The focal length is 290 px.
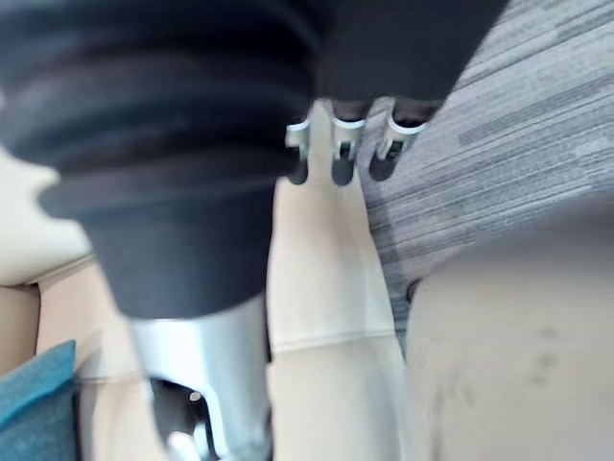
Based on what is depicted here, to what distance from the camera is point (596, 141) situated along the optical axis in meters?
0.48

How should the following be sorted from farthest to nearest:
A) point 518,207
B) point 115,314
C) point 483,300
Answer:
point 518,207 → point 115,314 → point 483,300

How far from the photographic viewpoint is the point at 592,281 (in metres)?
0.08

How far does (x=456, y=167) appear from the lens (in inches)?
22.83

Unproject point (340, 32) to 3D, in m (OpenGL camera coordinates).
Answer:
(0.009, 0.046, -0.063)

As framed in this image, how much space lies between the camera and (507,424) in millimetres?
103

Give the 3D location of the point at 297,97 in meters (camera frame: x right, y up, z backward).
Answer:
(0.000, 0.030, -0.060)

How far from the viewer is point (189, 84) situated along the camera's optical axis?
44 millimetres

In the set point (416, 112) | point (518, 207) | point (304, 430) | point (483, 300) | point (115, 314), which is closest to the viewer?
point (483, 300)

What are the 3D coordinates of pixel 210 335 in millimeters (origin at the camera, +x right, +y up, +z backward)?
(-19, -20, -61)

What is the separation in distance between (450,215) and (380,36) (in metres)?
0.57

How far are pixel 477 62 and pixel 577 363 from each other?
28.21 inches

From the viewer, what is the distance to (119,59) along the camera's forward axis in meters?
0.04

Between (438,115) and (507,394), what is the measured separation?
646 mm

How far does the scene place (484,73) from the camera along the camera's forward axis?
0.59m

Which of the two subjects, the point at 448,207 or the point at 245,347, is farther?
the point at 448,207

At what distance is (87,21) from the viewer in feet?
0.13

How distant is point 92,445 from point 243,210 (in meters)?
0.45

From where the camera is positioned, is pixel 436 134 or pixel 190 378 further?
pixel 436 134

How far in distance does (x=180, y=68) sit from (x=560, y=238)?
11.9 cm

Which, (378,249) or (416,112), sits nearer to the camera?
(416,112)

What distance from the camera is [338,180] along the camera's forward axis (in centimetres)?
20.9

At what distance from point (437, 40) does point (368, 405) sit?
0.30 m
